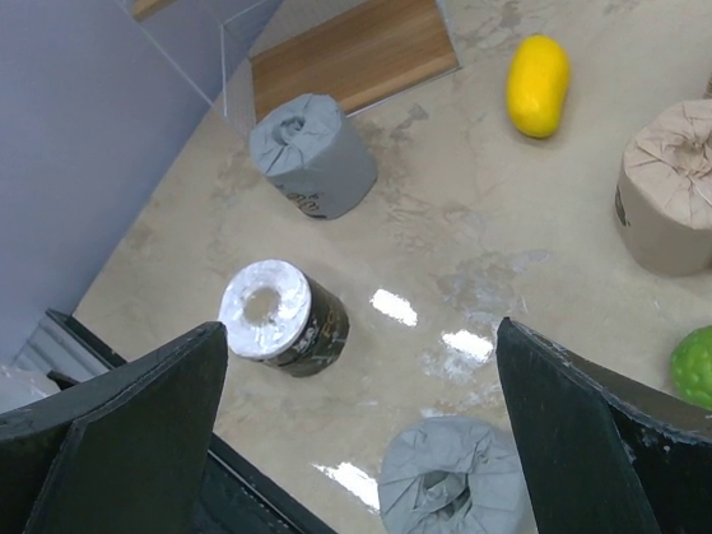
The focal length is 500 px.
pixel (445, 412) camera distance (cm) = 47.6
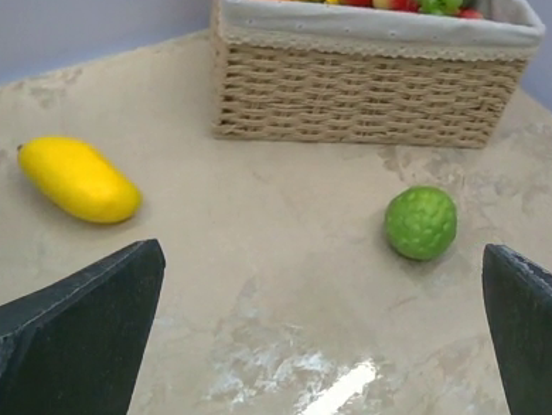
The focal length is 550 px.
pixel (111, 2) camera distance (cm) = 67.6
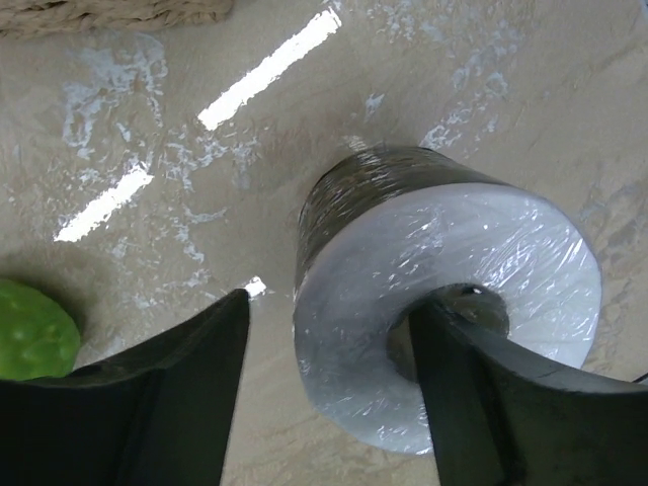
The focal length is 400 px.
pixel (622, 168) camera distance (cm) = 21.8
